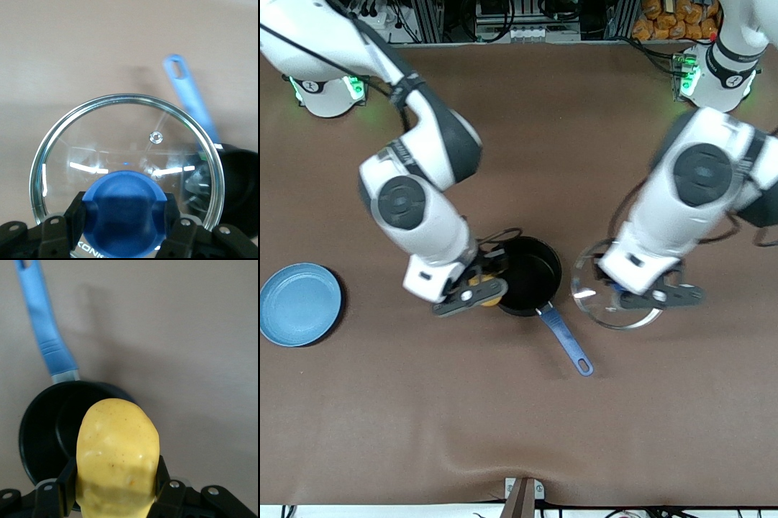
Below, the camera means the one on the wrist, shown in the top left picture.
Work out how far the blue knob at <125, 215> is from the camera's viewpoint. [inches] Number only.

5.4

Tell me the distance from the viewpoint to pixel <77, 231>. [inches] Number only.

5.0

is pixel <38, 229> nearer to camera compared to pixel <80, 31>

Yes.

